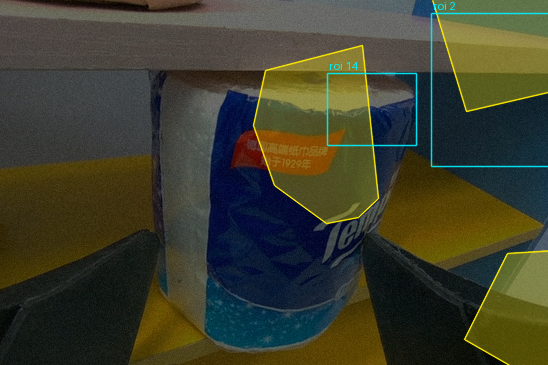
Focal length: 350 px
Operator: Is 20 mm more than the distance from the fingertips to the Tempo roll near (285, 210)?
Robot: No
